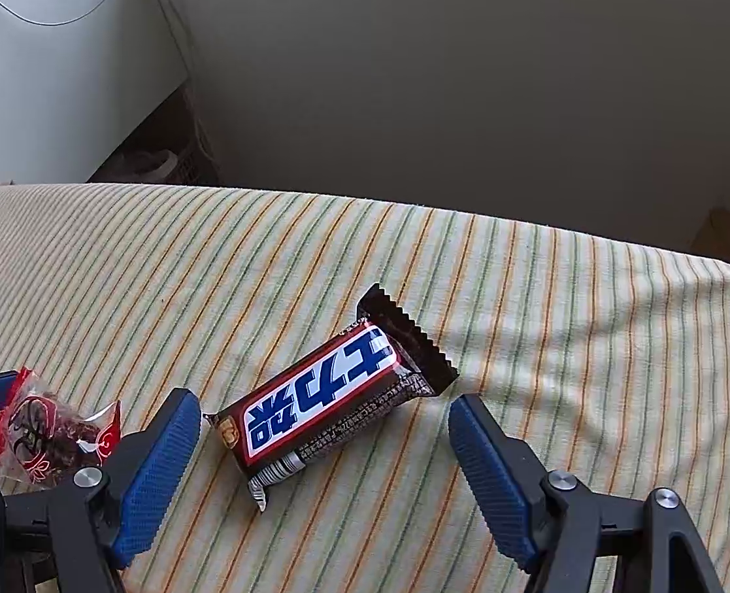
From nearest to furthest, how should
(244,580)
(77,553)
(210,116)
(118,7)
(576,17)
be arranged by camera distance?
(77,553)
(244,580)
(576,17)
(118,7)
(210,116)

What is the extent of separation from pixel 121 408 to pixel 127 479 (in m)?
0.08

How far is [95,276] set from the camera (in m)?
0.18

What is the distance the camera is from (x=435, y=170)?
0.64 m

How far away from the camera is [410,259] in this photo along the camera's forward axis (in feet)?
0.53

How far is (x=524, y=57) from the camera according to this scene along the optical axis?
1.395ft

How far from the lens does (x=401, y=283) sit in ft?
0.51

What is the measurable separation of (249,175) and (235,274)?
69.4cm

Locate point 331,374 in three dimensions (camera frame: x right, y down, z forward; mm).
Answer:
(-10, 23, 117)

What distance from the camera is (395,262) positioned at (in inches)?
6.34

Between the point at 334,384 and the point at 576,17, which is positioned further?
the point at 576,17

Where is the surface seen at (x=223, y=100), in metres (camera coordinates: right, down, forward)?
(-0.249, -0.357, 0.635)

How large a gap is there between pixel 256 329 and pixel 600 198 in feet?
2.02

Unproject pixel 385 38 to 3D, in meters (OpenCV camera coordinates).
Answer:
(0.037, -0.346, 0.464)

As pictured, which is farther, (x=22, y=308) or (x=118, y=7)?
(x=118, y=7)

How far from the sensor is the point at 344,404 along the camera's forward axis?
0.11 meters

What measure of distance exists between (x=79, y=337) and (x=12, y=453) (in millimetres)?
67

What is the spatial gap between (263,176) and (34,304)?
659 mm

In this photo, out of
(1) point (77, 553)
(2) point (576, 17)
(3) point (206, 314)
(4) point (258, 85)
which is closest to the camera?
(1) point (77, 553)

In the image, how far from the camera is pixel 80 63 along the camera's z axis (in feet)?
1.27

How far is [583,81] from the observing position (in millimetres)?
420

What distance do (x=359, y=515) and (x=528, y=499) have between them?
59mm

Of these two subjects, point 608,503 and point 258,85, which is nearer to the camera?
point 608,503
